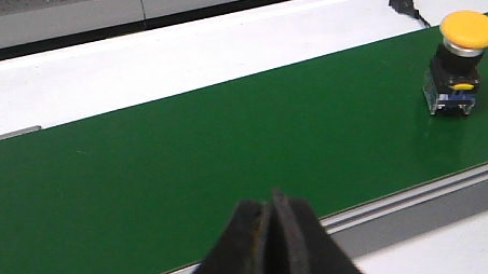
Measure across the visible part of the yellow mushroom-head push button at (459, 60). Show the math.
True size ≈ 7.5 cm
Endpoints: (442, 111), (476, 11)
Size in the image = √((476 − 442)² + (111 − 11)²) = 106 px
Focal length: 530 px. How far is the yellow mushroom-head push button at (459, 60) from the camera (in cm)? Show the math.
Distance = focal length × true size / size in the image = 530 × 7.5 / 106 = 37.5 cm
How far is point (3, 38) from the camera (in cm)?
54.8
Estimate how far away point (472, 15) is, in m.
0.36
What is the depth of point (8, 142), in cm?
39.1
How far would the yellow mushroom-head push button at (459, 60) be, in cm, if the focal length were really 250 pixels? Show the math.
Distance = focal length × true size / size in the image = 250 × 7.5 / 106 = 17.7 cm
